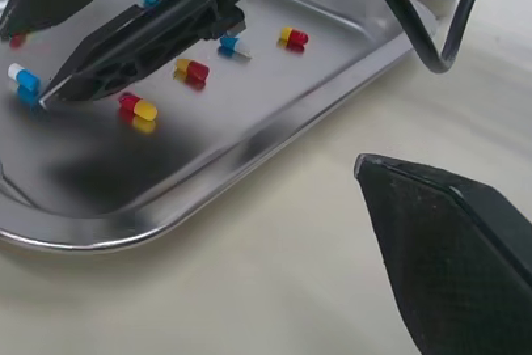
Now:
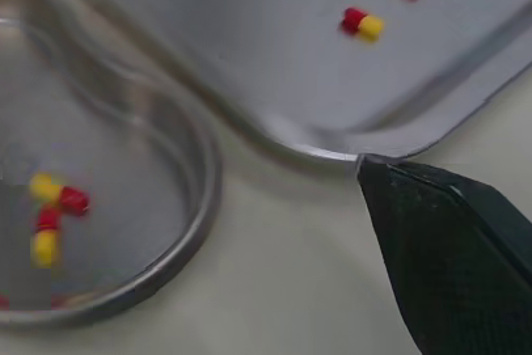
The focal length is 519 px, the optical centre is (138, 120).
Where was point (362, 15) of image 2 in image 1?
[136, 99]
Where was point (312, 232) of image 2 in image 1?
[22, 339]
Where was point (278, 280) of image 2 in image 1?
out of view
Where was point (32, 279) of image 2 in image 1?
out of view
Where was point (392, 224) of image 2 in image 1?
on the gripper
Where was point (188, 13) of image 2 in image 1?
out of view
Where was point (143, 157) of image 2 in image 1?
out of view
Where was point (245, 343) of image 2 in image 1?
out of view
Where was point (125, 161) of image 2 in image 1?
out of view
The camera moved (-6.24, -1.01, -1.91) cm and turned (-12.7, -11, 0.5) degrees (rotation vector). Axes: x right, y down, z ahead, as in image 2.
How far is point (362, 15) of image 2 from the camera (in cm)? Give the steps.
Same point in image 1: (136, 99)
Lens distortion: small
Without the rotation = (136, 99) rotated by (12.7, 11, -0.5) degrees = (238, -22)
Shift in x = 238 - 362 = -124 px
Pixels from centre = 238 - 138 = 100 px
Depth = (focal length * move right - pixels from centre * move ahead) / shift = (519 * (-6.24) - 100 * (-1.91)) / (-124) = (-3238.56 - (-191)) / (-124) = -3047.56 / (-124) = 24.6 cm
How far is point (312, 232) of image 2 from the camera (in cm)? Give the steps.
Same point in image 1: (22, 339)
Lens distortion: small
Without the rotation = (22, 339) rotated by (12.7, 11, -0.5) degrees = (129, 210)
Shift in x = 129 - 312 = -183 px
Pixels from centre = 129 - 138 = -9 px
Depth = (focal length * move right - pixels from centre * move ahead) / shift = (519 * (-6.24) - (-9) * (-1.91)) / (-183) = (-3238.56 - 17.19) / (-183) = -3255.75 / (-183) = 17.8 cm
